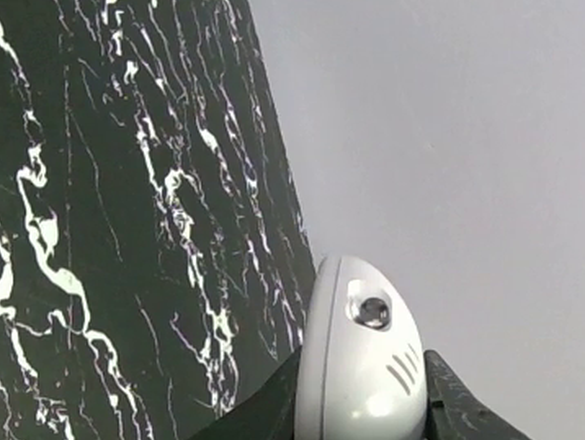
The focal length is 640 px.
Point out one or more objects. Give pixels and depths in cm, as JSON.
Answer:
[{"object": "remote", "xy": [352, 357], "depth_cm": 9.1}]

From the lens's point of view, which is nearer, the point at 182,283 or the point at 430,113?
the point at 182,283

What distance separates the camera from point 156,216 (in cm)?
44.0

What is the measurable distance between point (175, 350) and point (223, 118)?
8.91 inches

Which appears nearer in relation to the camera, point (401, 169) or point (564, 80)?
point (564, 80)

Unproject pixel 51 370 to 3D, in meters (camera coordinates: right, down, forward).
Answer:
(-0.117, 0.074, 0.322)

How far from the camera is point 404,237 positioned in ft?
2.43

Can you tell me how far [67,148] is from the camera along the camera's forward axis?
0.37 metres

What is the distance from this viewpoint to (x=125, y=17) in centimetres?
45.8

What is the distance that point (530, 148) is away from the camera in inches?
26.90

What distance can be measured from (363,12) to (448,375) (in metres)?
0.65

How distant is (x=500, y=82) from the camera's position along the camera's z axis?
0.68 m

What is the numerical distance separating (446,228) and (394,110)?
0.15m

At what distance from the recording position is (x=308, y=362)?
0.09 meters

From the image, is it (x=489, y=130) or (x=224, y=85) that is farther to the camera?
(x=489, y=130)

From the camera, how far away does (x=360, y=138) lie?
28.92 inches

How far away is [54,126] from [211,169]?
0.18 metres

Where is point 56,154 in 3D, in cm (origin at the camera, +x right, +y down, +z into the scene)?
(-12.4, -3.4, 36.1)
